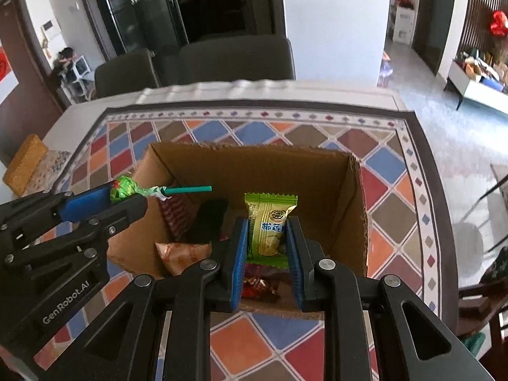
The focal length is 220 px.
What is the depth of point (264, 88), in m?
0.556
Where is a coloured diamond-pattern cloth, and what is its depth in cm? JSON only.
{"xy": [250, 346], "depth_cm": 21.0}
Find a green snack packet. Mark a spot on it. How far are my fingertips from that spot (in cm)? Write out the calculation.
Where the fingertips would meet: at (268, 224), depth ~ 12.9 cm
Green snack packet: at (268, 210), depth ~ 12.0 cm
Ahead = object depth - fingertip depth = 12.0 - 12.9 = -0.9 cm
Right of the fingertips ~ 0.0 cm
Down from the fingertips ~ -1.1 cm
Straight-line distance = sqrt(ahead**2 + right**2 + down**2) = sqrt((-0.9)**2 + 0.0**2 + (-1.1)**2) = 1.4 cm
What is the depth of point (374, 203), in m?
0.320
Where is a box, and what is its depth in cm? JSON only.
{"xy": [325, 179], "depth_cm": 23.4}
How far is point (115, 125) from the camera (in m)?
0.551
